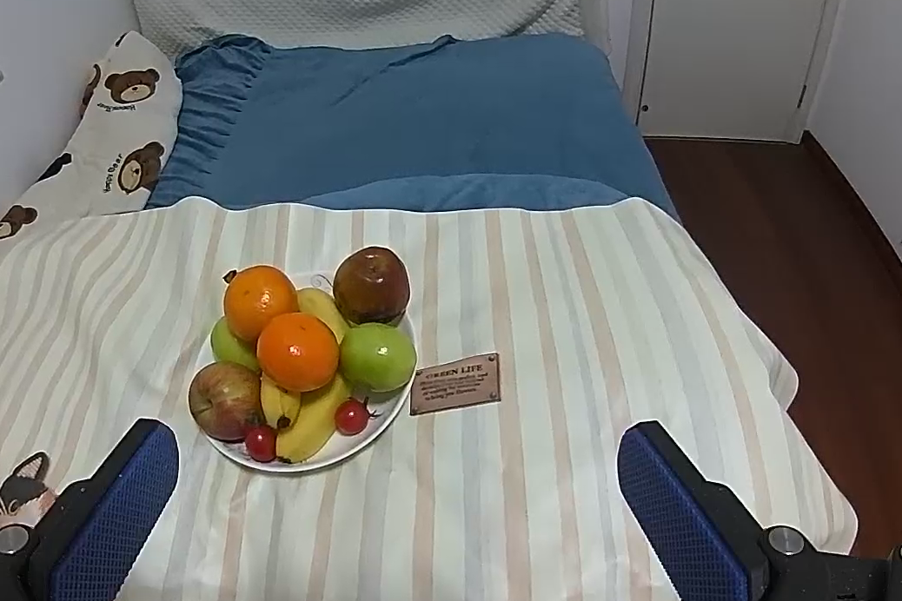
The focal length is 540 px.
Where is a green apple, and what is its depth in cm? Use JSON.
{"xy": [378, 357], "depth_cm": 39.5}
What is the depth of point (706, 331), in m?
0.373
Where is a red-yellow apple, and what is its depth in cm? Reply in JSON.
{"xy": [225, 399], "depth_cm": 39.3}
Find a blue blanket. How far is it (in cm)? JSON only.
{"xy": [418, 124], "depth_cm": 123.1}
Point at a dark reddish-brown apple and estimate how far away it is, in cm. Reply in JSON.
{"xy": [371, 287], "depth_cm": 42.7}
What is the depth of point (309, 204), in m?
0.569
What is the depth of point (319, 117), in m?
1.314
